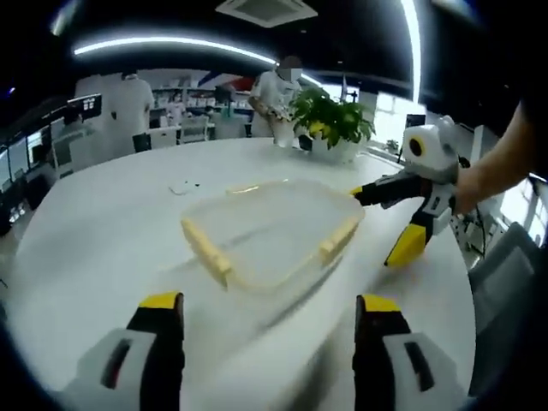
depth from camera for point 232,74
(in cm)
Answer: 392.3 centimeters.
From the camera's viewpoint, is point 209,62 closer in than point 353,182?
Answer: No.
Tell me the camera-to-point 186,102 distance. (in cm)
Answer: 360.1 centimeters.
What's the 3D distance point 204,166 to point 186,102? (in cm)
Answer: 453.4 centimeters.
